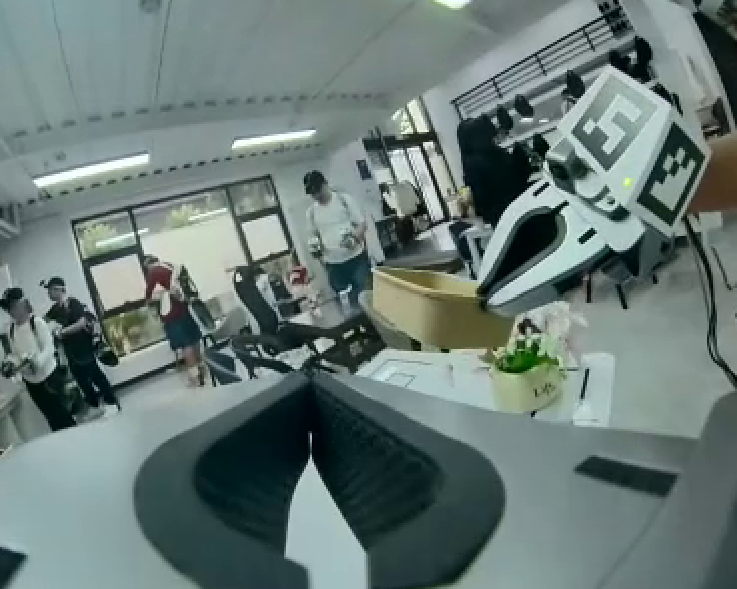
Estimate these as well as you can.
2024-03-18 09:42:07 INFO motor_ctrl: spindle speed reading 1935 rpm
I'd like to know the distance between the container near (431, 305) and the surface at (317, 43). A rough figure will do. Straight-line distance, the container near (431, 305) to the surface at (317, 43): 2.9 m.
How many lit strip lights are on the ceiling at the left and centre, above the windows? There are two lit strip lights there.
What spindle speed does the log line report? The log line reports a spindle speed of 1935 rpm.
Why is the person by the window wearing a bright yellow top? The person by the window is actually wearing a red top, not a yellow one.
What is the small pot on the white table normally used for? It is normally used for holding a plant or flowers.
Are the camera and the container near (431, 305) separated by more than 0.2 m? Yes.
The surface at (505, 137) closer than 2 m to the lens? No.
